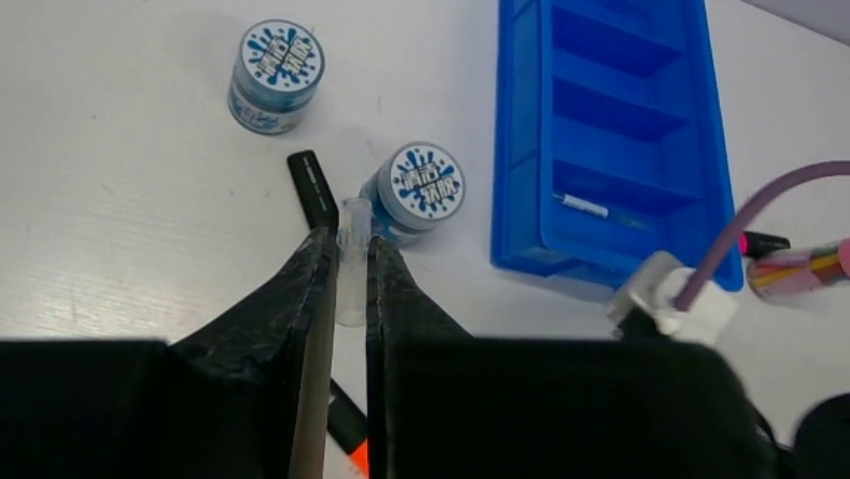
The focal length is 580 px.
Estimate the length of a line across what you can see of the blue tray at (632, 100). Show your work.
Actual span ≈ 20.8 cm
Edge pixels: (498, 96), (718, 103)
Span in the image = √((718 − 498)² + (103 − 96)²) = 220 px
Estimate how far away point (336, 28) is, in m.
0.53
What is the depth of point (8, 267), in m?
0.38
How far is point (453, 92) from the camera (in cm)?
55.0
